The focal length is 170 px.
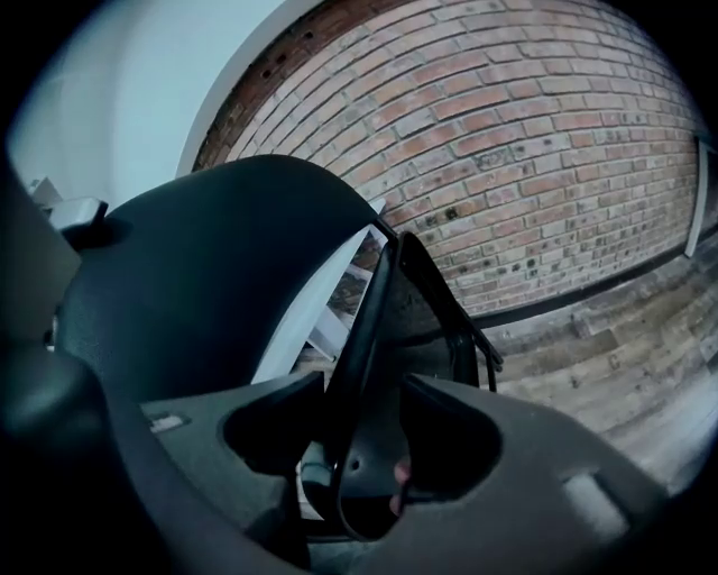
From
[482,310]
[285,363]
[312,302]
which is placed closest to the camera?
[285,363]

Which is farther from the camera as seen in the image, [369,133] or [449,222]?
[449,222]

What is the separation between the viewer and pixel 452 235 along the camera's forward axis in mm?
529

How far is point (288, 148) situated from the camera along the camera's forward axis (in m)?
0.463

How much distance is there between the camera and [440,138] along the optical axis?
1.172ft

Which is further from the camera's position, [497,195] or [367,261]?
[367,261]

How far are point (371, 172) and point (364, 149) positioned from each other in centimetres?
7.3

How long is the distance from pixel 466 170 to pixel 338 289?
2.303 feet

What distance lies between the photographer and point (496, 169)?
0.356 metres

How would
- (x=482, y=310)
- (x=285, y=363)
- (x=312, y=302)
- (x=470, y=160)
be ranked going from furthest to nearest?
(x=482, y=310) > (x=470, y=160) > (x=312, y=302) > (x=285, y=363)

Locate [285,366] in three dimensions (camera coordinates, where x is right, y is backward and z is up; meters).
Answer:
(-0.061, -0.123, -0.064)

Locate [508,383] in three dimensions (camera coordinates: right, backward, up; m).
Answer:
(0.583, -0.491, -0.379)

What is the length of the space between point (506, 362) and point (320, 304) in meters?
0.820

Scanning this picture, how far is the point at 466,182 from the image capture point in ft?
1.353

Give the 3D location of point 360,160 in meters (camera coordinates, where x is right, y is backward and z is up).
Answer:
(-0.003, -0.452, 0.395)

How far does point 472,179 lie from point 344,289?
67.4 centimetres

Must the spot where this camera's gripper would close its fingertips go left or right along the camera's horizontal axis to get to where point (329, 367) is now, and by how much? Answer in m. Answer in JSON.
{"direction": "left", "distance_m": 0.213}

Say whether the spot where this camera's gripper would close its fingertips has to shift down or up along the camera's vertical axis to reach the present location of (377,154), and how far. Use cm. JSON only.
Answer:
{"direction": "up", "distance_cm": 45.2}

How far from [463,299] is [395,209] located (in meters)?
0.488

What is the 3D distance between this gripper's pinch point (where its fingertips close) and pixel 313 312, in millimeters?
70

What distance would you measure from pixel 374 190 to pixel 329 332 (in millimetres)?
488

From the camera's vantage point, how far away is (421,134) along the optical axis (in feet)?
1.193

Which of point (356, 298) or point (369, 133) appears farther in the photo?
point (356, 298)

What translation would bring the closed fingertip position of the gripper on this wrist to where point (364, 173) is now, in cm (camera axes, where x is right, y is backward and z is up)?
(1.5, -37.0, 41.4)

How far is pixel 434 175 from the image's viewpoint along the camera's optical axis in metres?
0.429

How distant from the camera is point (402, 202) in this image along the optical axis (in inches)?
20.02

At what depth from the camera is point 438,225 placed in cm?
52.3
